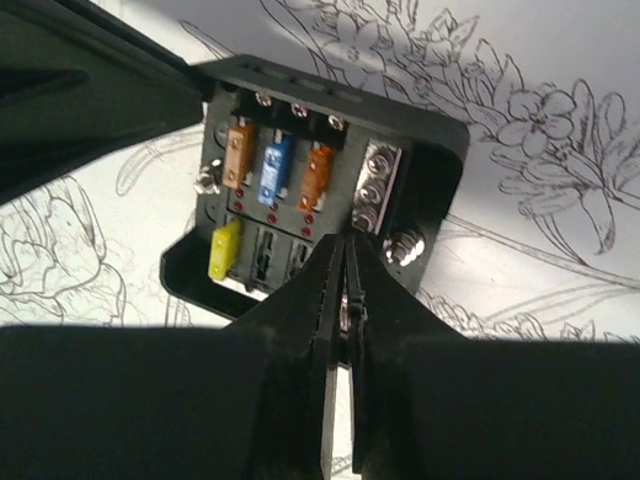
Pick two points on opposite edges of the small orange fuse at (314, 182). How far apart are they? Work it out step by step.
Real span ≈ 2.2 cm
Edges: (308, 212), (324, 145)
Span in pixels = sqrt((324 - 308)^2 + (212 - 145)^2) = 69 px
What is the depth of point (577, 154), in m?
0.15
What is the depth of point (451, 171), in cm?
13.7
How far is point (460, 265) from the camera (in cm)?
17.4
